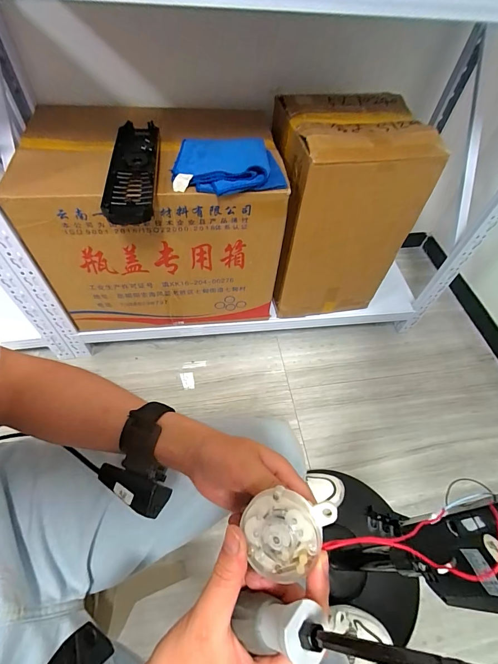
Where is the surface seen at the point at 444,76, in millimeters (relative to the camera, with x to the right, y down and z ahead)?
(528, -689, 896)

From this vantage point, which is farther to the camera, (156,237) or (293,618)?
(156,237)

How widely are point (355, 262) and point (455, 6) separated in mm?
529

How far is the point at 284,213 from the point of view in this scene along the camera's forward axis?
2.463ft

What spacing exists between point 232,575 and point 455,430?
1.123 meters

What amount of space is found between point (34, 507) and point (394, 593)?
0.876 meters

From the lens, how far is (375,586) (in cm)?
79.8

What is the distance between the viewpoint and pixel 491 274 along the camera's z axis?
4.200 ft

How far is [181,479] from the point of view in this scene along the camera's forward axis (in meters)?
0.401

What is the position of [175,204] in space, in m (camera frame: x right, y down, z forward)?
(-0.154, -0.268, 0.696)

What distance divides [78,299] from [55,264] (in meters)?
0.129

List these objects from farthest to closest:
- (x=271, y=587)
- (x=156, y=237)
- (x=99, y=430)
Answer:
(x=156, y=237), (x=99, y=430), (x=271, y=587)

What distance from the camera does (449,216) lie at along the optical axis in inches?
55.09

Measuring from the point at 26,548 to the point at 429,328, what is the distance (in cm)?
138.3

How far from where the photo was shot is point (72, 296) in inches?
35.17

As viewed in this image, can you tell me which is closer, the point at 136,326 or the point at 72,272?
the point at 72,272

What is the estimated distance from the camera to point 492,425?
3.601 feet

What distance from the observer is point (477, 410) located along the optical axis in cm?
112.9

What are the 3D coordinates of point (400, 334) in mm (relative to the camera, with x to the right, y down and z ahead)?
(585, 10, 1283)

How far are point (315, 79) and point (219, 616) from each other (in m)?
1.037

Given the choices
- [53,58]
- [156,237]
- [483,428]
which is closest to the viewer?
[156,237]

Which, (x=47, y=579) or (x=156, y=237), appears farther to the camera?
(x=156, y=237)

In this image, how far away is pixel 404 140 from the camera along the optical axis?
0.715m
